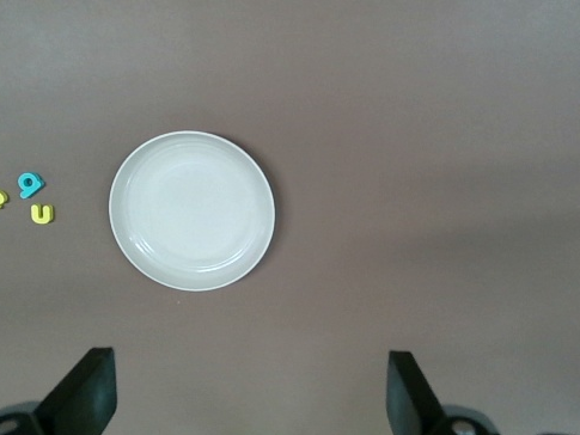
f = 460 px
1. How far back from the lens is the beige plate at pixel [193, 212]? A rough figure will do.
Estimated at 57 centimetres.
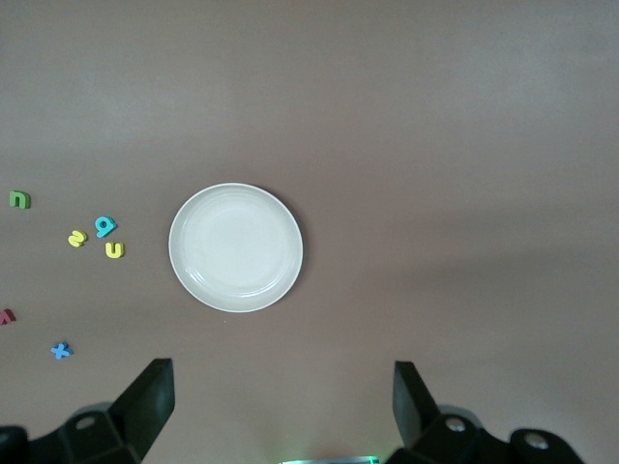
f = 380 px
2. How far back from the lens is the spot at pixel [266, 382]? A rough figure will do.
Estimated at 63 centimetres.
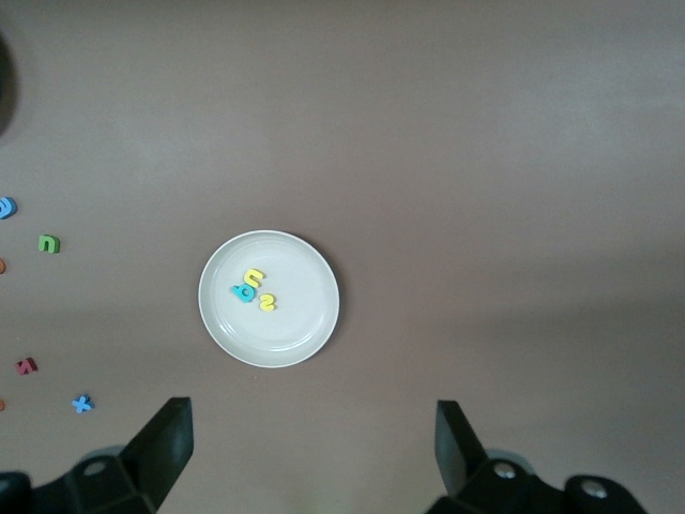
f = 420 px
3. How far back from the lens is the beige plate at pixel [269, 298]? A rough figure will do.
Estimated at 60 centimetres.
